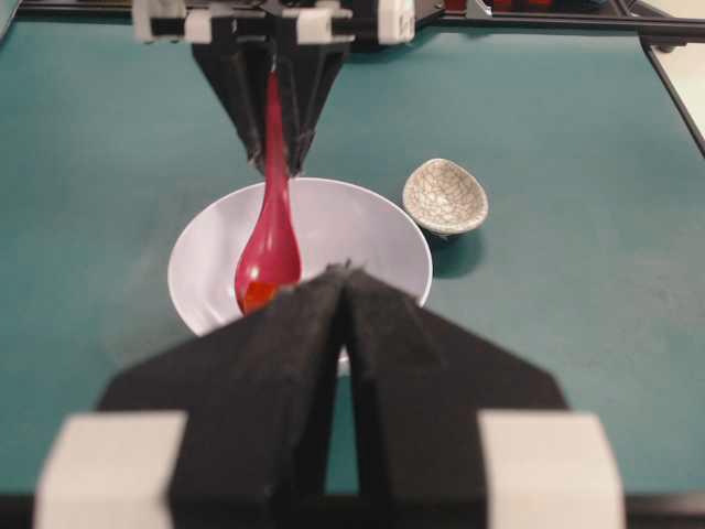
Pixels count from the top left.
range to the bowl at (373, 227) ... 0.451 metres.
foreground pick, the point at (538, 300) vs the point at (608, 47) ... The point at (538, 300).
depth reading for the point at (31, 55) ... 0.655 metres.
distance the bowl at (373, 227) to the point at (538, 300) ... 0.118 metres.
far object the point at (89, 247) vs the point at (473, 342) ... The point at (89, 247).
